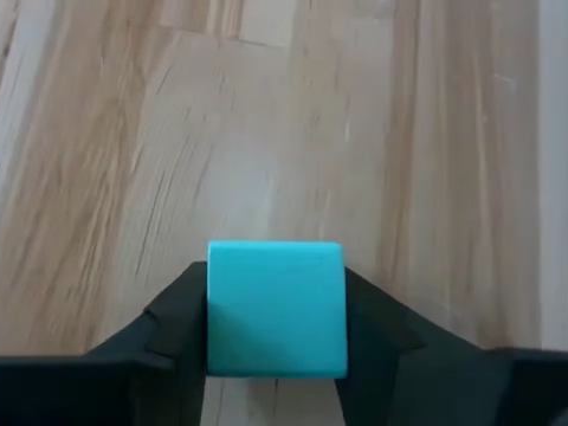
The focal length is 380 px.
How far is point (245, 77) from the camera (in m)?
0.122
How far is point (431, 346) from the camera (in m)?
0.064
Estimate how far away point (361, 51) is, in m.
0.126
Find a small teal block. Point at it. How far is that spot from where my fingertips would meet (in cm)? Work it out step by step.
Where the fingertips would meet: at (267, 283), depth ≈ 11.0 cm
Small teal block: at (278, 335), depth ≈ 8.2 cm
Ahead = object depth − fingertip depth = 8.2 − 11.0 = -2.8 cm
Right of the fingertips ≈ 0.0 cm
Down from the fingertips ≈ 0.6 cm
Distance = √(ahead² + right² + down²) = √((-2.8)² + 0.0² + 0.6²) = 2.9 cm
